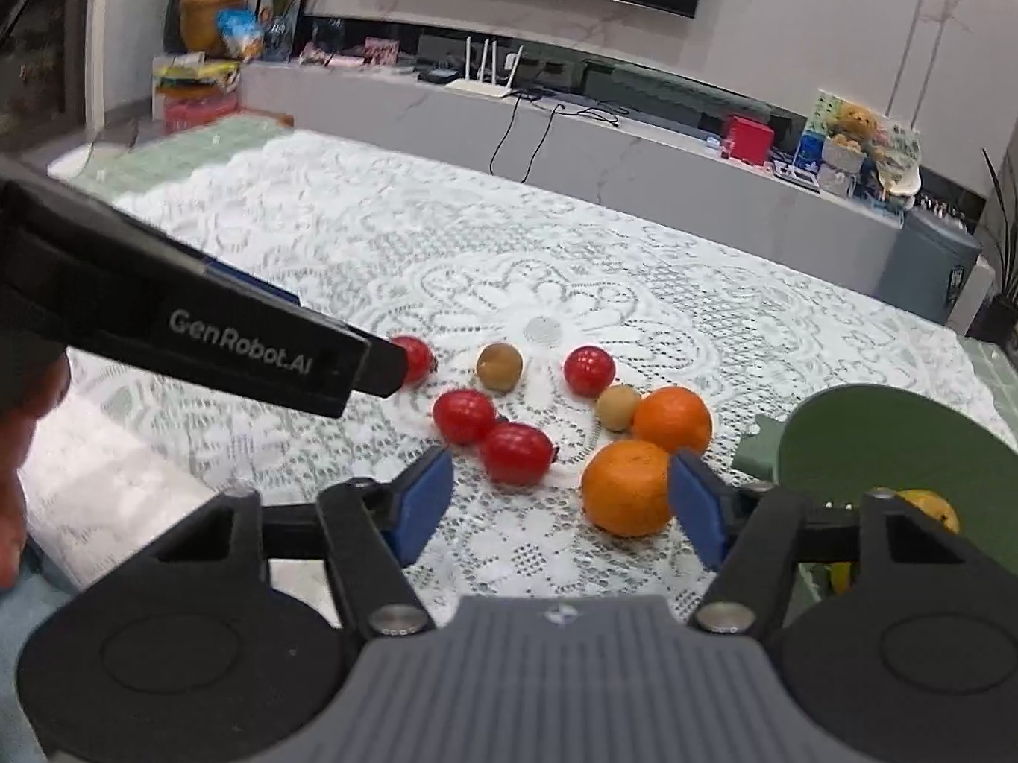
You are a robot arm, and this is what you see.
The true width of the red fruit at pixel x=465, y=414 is 3.0 centimeters.
